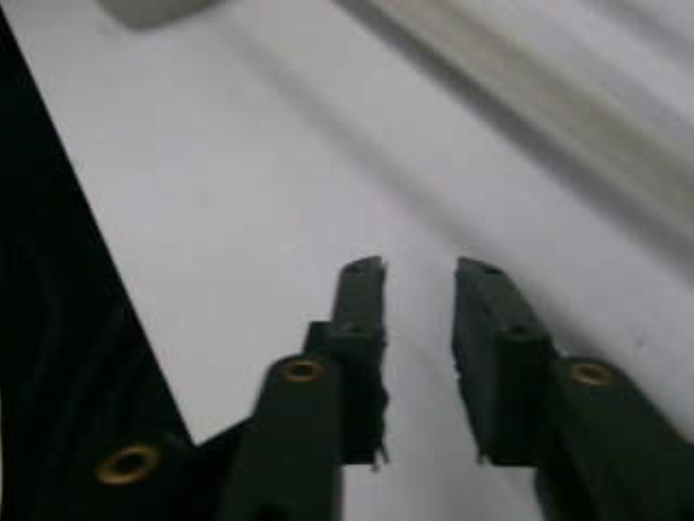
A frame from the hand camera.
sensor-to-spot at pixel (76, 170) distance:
21.1 centimetres
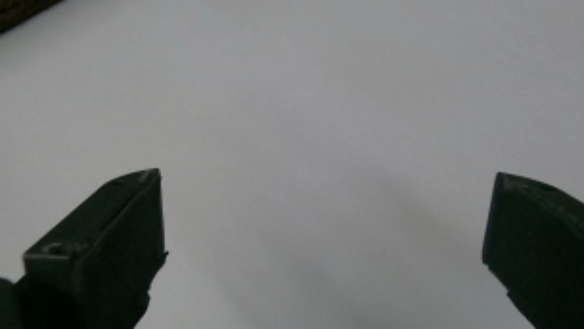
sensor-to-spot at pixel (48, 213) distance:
24.1 centimetres
